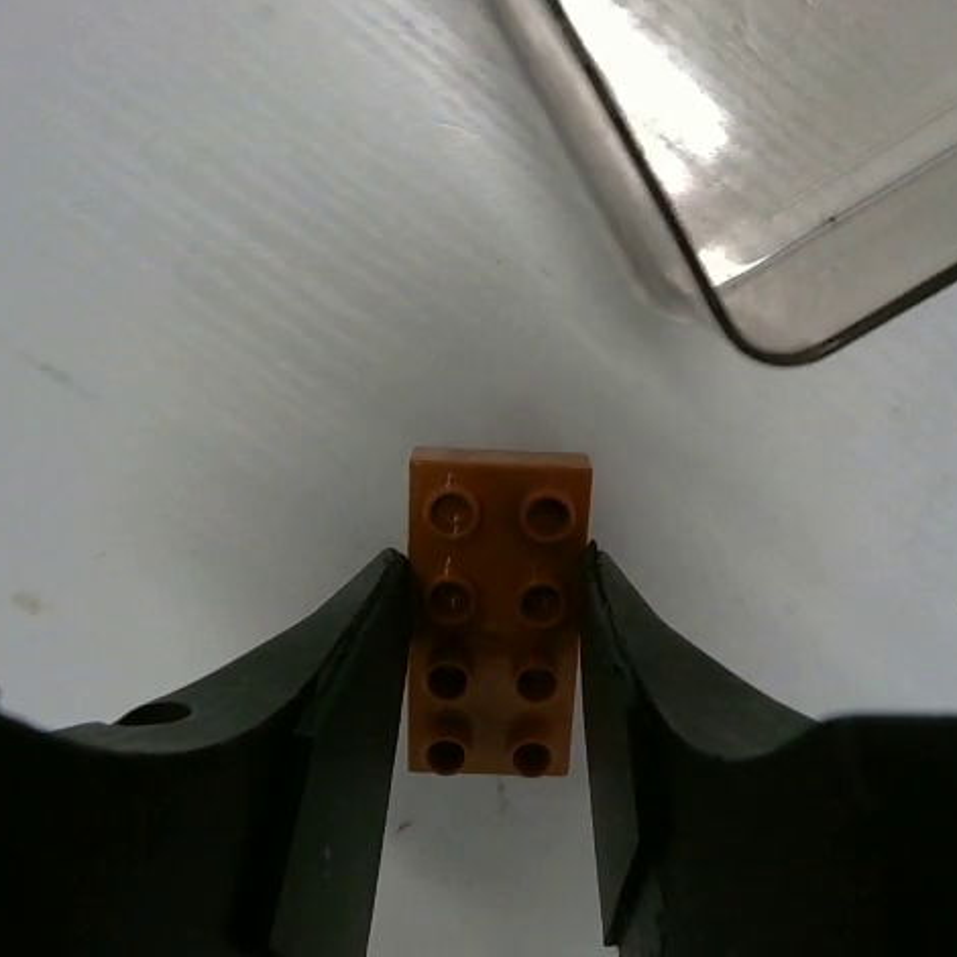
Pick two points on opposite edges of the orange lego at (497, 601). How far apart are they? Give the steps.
Physical span ~ 6.1 cm
Opposite edges: (493, 772), (501, 452)
Apparent span = sqrt((501 - 493)**2 + (772 - 452)**2) = 320 px
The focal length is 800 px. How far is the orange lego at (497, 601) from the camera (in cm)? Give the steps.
Depth = focal length * physical span / apparent span = 800 * 6.1 / 320 = 15.2 cm
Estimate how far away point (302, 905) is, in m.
0.071
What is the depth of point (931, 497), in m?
0.170
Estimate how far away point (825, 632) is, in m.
0.180
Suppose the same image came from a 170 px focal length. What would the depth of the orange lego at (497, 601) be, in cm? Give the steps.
Depth = focal length * physical span / apparent span = 170 * 6.1 / 320 = 3.2 cm
